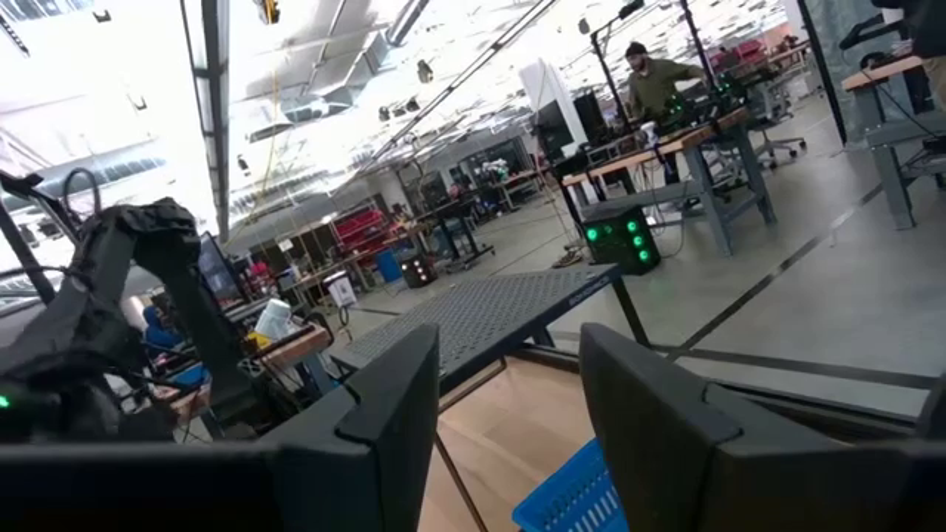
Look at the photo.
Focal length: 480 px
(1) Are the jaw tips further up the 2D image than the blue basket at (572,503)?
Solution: Yep
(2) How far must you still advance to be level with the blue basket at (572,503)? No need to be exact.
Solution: 0.17 m
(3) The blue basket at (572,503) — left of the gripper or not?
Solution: Nope
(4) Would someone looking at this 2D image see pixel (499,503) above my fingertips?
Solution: Nope
